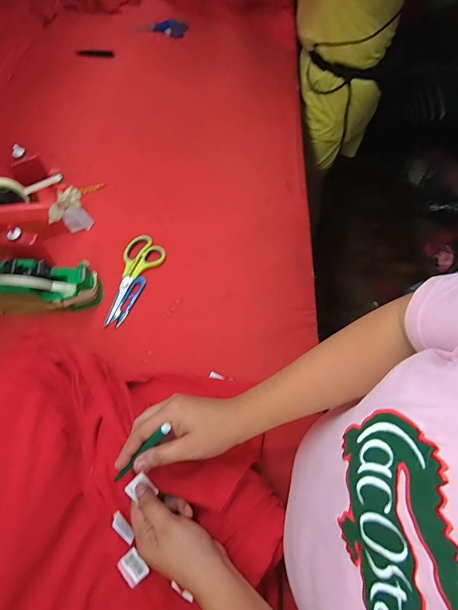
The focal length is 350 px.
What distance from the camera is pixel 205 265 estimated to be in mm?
684

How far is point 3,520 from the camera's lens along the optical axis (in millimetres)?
416

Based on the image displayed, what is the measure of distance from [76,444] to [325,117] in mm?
1064

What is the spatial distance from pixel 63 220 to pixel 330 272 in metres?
1.272

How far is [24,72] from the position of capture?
0.860 metres

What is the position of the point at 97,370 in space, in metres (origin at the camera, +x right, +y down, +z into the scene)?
(-0.186, 0.093, 0.498)

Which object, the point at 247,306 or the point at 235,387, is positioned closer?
the point at 235,387

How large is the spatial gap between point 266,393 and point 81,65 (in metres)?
0.997

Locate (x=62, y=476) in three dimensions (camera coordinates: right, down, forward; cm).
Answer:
(-20.9, 21.5, 44.2)

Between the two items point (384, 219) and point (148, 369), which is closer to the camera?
point (148, 369)

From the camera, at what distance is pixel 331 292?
5.471ft

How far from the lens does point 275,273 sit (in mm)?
678

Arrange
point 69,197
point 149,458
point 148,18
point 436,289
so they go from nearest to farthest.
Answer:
point 436,289 → point 149,458 → point 69,197 → point 148,18

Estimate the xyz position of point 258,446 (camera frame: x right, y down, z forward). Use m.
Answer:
(0.045, 0.216, 0.540)

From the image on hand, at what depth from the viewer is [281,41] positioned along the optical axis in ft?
3.312

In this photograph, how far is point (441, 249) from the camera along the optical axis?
5.245 feet

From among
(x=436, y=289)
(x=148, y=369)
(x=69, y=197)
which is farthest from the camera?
(x=69, y=197)

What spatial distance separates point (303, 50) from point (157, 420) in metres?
1.095

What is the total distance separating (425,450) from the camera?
0.217m

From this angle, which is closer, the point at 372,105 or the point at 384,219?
the point at 372,105

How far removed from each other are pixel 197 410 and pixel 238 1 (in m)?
1.179

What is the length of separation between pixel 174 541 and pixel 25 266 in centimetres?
45.6

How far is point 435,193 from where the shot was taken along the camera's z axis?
1641 millimetres
